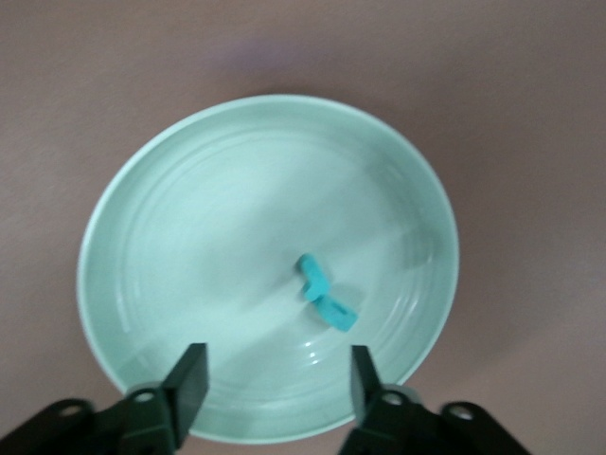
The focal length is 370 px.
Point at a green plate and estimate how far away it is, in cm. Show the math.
Position in the image: (171, 199)
Opposite edges: (116, 175), (422, 360)
Span in pixels = √((422 - 116)² + (360 - 175)²) = 358 px
Real span ≈ 19.6 cm
Depth = focal length × real span / span in pixels = 370 × 19.6 / 358 = 20.3 cm
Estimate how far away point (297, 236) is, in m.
0.21
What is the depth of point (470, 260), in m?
0.24
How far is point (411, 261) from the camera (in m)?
0.22
